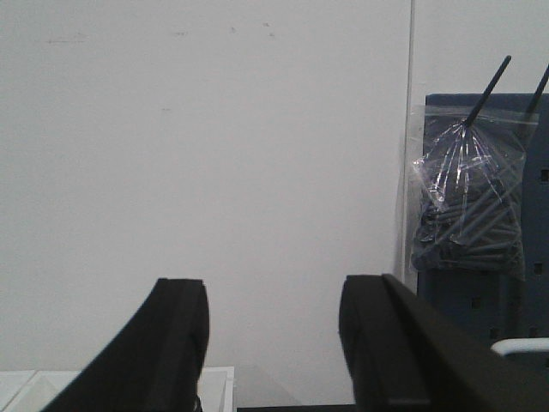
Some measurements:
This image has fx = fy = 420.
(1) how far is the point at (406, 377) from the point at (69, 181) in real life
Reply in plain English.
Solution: The distance from the point at (69, 181) to the point at (406, 377) is 75 cm.
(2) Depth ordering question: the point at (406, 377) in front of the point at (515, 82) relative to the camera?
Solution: yes
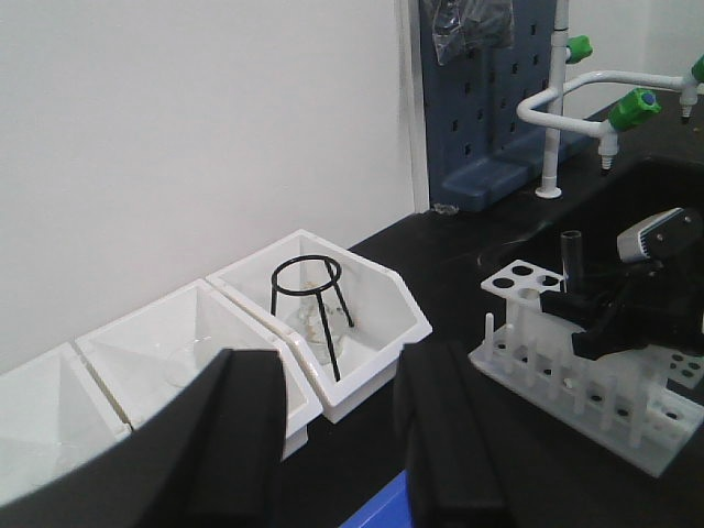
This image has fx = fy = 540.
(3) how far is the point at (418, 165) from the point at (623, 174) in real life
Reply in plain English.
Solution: The distance from the point at (623, 174) to the point at (418, 165) is 40 cm.
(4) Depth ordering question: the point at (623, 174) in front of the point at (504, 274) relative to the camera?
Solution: no
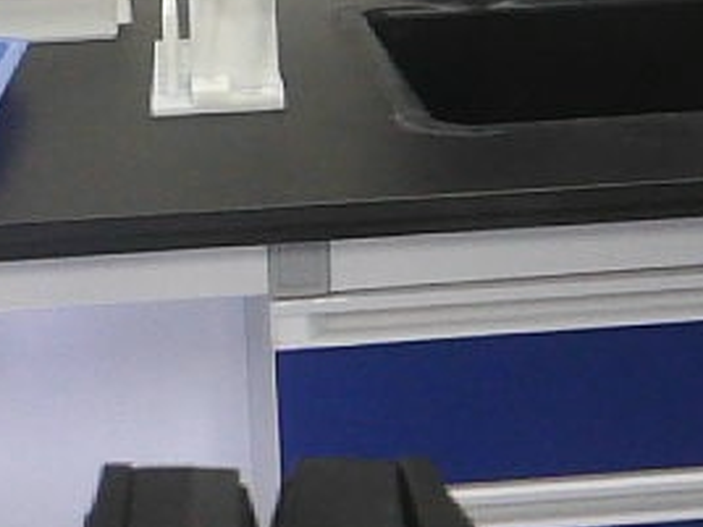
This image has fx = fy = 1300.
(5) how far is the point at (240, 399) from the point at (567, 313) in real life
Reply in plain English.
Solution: The distance from the point at (567, 313) to the point at (240, 399) is 47 cm.
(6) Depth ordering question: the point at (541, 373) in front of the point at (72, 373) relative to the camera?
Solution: yes
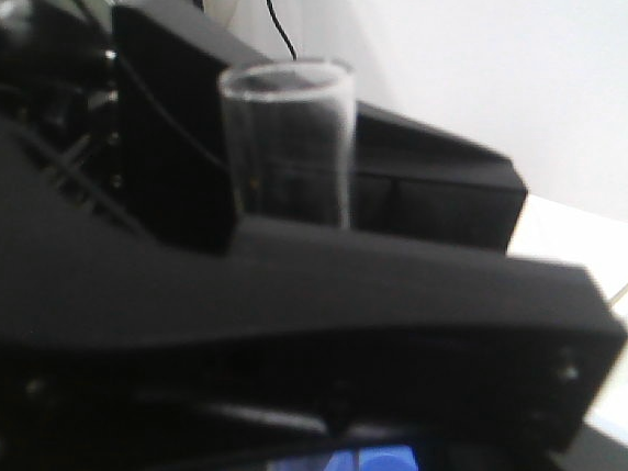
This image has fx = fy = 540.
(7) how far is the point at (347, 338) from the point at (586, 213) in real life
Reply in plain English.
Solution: The distance from the point at (586, 213) to the point at (347, 338) is 69 cm.
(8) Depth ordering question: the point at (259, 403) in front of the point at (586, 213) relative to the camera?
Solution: yes
